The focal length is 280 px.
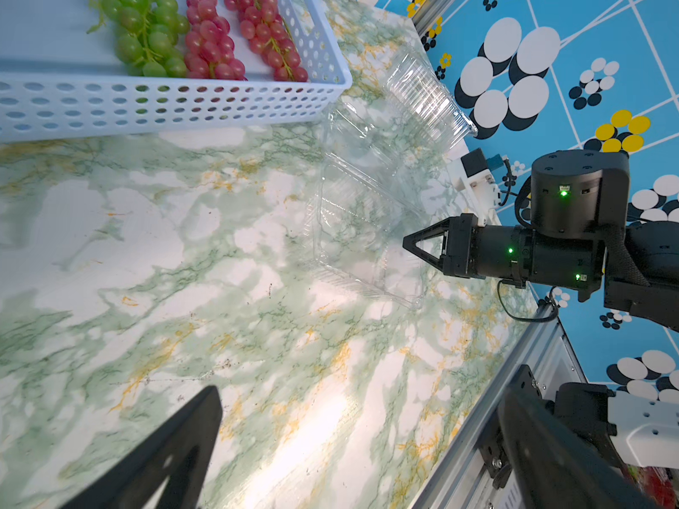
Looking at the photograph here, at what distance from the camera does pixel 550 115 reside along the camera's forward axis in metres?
0.56

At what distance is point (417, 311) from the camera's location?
0.43 m

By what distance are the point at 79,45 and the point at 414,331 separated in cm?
47.7

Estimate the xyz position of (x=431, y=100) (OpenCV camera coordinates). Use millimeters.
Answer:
(203, -317, 602)

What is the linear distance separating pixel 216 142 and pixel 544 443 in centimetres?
35.3

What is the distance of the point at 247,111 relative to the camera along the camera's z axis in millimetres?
316

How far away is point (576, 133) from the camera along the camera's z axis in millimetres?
537

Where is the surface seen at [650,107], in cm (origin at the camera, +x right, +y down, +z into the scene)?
(54.0, -23.8, 45.2)

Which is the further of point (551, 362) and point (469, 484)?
point (551, 362)

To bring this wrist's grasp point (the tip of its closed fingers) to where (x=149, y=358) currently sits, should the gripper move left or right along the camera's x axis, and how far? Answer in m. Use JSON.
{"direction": "left", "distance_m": 0.161}

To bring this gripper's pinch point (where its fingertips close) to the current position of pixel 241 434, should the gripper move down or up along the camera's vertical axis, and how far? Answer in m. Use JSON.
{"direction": "down", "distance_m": 0.107}

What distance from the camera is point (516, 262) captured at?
0.28 m

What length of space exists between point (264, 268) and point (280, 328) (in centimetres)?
6.4

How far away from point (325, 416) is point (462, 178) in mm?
298

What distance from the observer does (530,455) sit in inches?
3.07

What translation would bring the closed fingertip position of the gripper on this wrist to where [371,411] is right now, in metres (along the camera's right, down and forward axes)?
(0.034, 0.128, 0.249)

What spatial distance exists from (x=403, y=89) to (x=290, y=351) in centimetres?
51.0

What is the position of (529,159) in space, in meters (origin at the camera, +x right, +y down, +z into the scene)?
(0.430, -0.201, 0.613)

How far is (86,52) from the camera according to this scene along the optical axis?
27.2 centimetres

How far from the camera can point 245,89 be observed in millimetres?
280

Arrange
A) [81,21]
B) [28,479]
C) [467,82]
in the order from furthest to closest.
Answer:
[467,82] > [81,21] > [28,479]

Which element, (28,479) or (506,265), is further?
(506,265)

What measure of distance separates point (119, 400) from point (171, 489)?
195 millimetres

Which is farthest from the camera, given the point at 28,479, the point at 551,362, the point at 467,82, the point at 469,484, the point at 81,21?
the point at 467,82

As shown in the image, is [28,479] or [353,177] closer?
[28,479]

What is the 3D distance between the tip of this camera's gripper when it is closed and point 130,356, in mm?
227

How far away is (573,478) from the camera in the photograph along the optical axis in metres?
0.06
